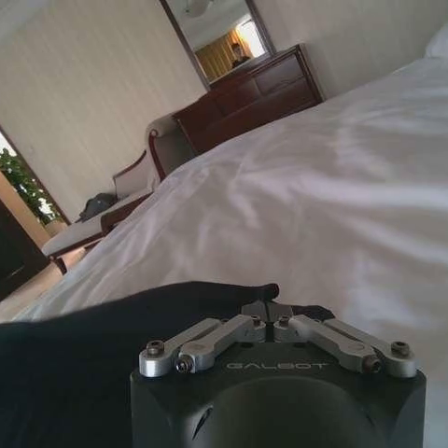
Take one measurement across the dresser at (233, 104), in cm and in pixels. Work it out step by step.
Real size ≈ 113.9 cm
Edge pixels: (181, 127), (310, 72)
Size in pixels = √((310 - 181)² + (127 - 72)²) = 140 px
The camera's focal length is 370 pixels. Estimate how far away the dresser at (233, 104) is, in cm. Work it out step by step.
Distance from the camera = focal length · real size / size in pixels = 370 · 113.9 / 140 = 301.0 cm
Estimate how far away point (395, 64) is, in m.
2.937
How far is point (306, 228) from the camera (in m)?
0.460
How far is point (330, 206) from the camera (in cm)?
47.9
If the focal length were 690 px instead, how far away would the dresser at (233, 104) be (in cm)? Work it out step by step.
Distance from the camera = focal length · real size / size in pixels = 690 · 113.9 / 140 = 561.4 cm
